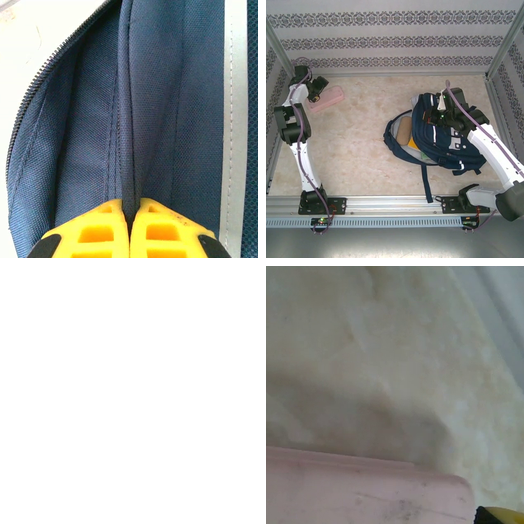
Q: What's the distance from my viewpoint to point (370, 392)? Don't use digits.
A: Six inches
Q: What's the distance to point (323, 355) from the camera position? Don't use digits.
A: Five inches
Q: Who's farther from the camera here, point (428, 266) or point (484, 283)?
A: Point (484, 283)
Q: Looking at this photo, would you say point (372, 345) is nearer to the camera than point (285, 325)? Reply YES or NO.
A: NO
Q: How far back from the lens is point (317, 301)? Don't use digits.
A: Five inches
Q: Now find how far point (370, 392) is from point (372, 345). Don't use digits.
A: One inch
